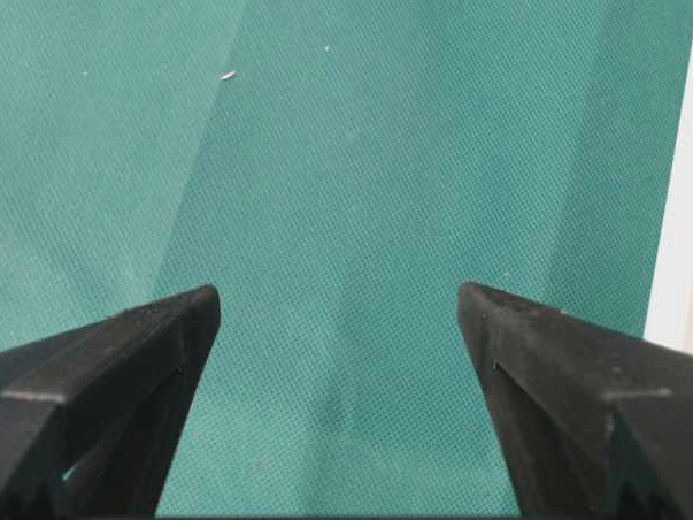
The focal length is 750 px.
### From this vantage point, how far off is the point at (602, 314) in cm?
Around 23.5 cm

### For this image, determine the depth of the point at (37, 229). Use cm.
Around 21.3 cm

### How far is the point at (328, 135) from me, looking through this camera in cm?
Around 23.2 cm

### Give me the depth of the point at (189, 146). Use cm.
Around 22.4 cm

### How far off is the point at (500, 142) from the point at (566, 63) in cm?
Around 3.7 cm

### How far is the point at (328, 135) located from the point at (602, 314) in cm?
Around 10.3 cm

